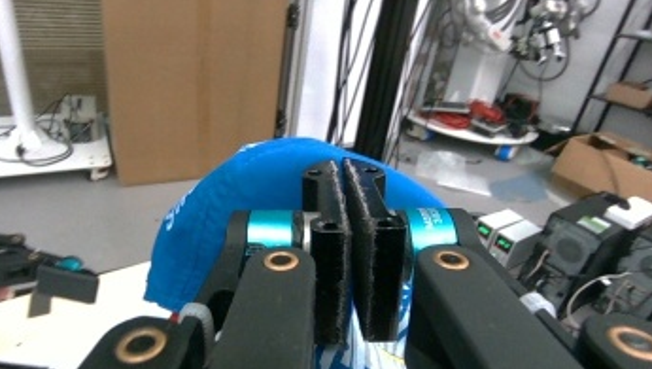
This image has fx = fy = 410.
- How far does the point at (102, 10) lie from the point of view of this shot? (in m)
= 1.39
- Work out how far the point at (630, 105) is from the camera's viewpoint. (in m)
= 2.67
- Check which of the point at (138, 288) and the point at (496, 229) is farther from the camera.
= point at (496, 229)
- What's the depth to the point at (556, 53)? (in m)
= 2.68
- Measure the point at (186, 69) to the point at (138, 288), straight line. (in m)
= 1.37
- How far does the camera sit from the point at (163, 210)? (in m)
= 1.63
- How far is the point at (102, 10) away from the point at (630, 105)? (in m)
= 2.97
